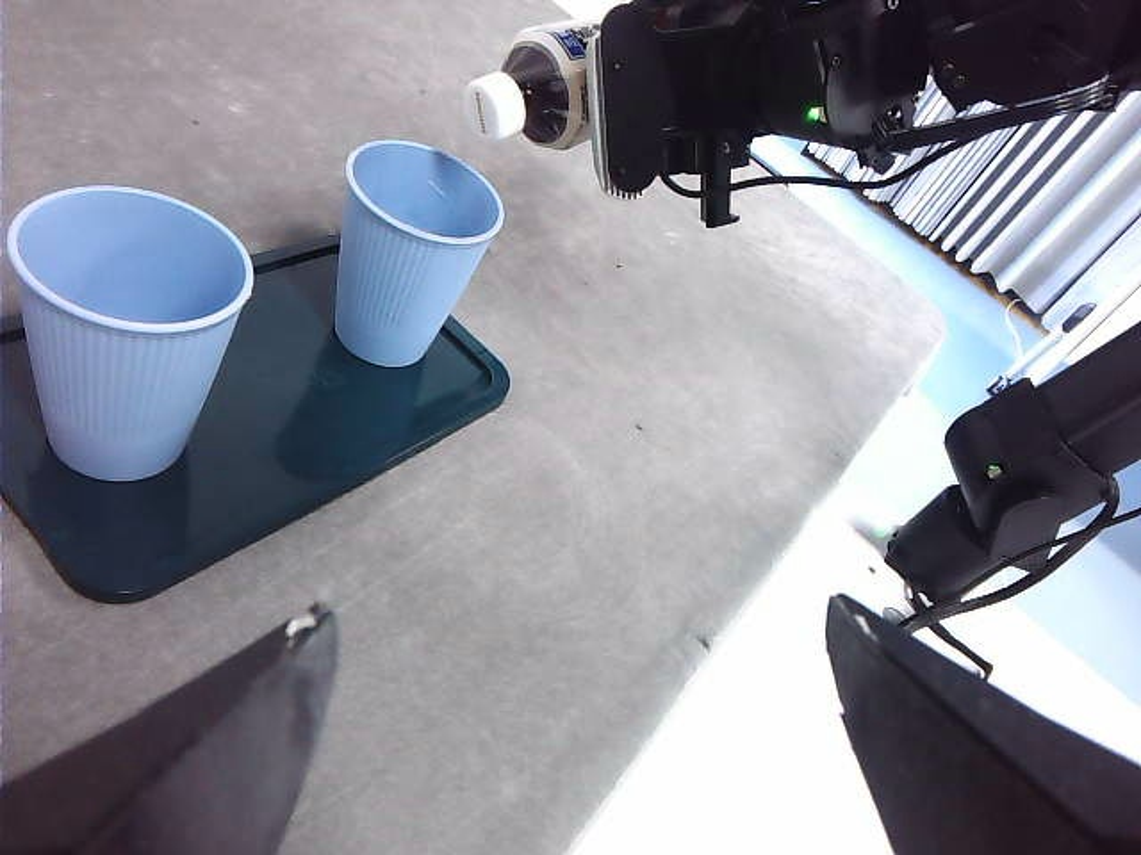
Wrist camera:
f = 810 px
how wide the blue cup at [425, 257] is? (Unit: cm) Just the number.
7.2
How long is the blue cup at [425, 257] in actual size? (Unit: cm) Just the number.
12.3
